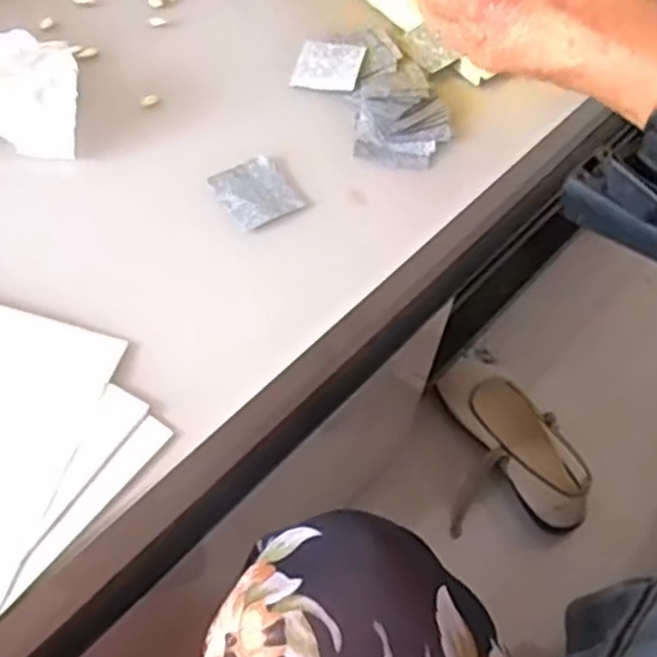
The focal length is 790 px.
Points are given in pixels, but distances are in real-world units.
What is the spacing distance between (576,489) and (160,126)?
1.729ft

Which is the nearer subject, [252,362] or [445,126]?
[252,362]

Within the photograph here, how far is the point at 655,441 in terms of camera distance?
3.123ft

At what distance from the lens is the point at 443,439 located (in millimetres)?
832

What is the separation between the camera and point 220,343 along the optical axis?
0.373 m

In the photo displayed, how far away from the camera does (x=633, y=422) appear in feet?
3.169

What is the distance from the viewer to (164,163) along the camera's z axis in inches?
17.19

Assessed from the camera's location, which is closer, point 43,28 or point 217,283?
point 217,283

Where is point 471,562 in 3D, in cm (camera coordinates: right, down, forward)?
(14.7, 24.1, 81.3)

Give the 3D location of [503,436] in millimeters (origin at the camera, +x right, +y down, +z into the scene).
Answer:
(176, 108, 798)

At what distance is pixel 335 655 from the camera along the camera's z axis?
0.273 meters

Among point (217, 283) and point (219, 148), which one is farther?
point (219, 148)

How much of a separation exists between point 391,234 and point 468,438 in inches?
18.56

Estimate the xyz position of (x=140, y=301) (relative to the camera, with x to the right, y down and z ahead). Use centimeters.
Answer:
(-9.1, -1.3, 38.4)

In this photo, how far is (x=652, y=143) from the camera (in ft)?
1.107

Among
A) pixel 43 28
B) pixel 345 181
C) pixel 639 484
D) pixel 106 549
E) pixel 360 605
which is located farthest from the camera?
pixel 639 484

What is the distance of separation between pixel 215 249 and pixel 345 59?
0.533 feet

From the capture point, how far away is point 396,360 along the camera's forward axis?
82.6 cm

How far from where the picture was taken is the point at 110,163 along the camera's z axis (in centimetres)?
43.4

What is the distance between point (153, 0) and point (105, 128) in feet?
0.393

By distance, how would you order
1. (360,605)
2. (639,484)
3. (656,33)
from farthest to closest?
1. (639,484)
2. (656,33)
3. (360,605)

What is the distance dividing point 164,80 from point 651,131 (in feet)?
0.906

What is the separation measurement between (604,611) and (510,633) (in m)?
0.252
